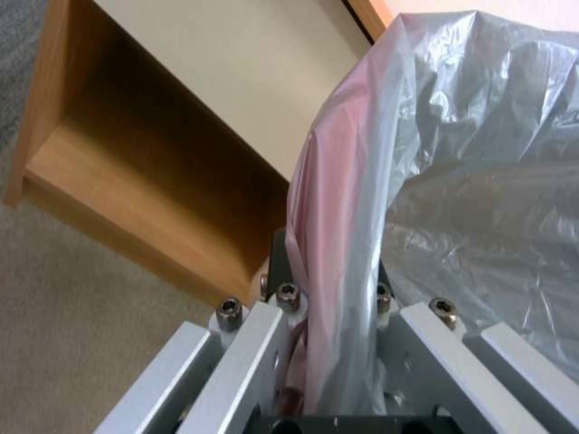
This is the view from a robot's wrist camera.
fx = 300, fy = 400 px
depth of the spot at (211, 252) 52.0 cm
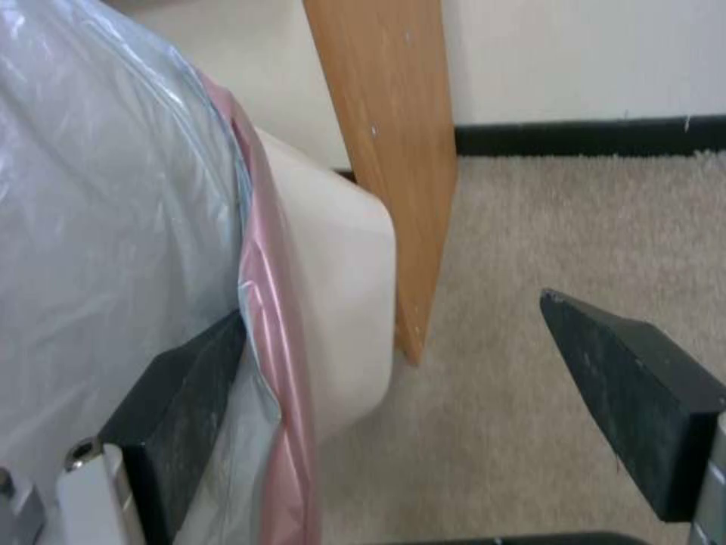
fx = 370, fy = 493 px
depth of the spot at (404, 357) 57.2 cm
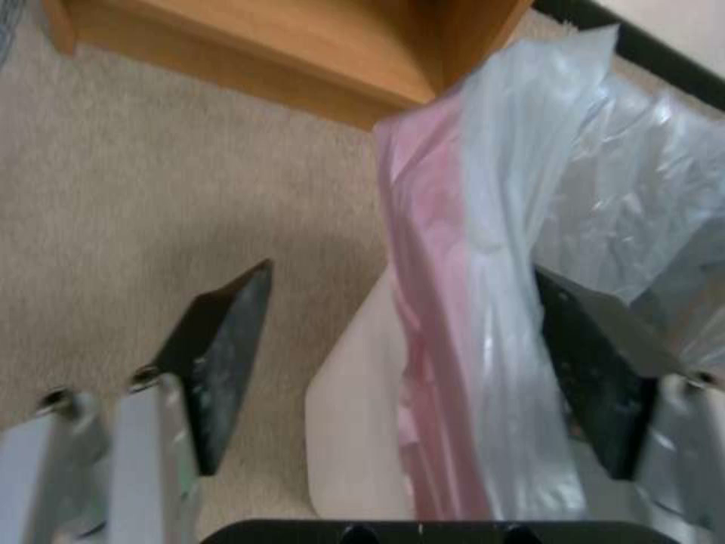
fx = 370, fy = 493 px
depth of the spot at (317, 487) 30.0 cm
